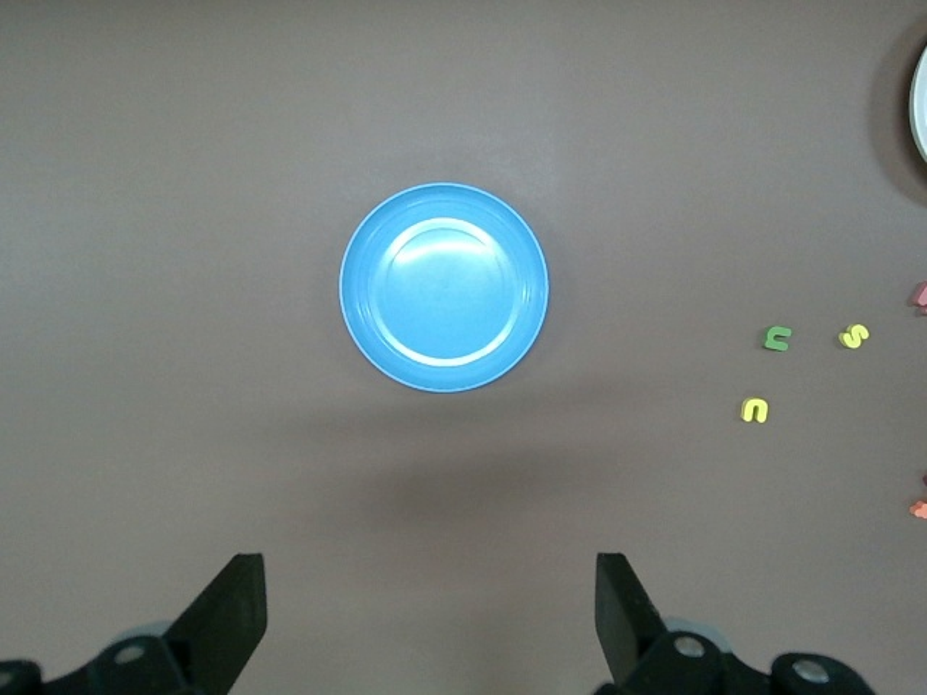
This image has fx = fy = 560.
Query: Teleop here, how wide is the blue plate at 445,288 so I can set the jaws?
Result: about 19.9 cm
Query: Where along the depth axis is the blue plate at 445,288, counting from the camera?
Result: about 54.8 cm
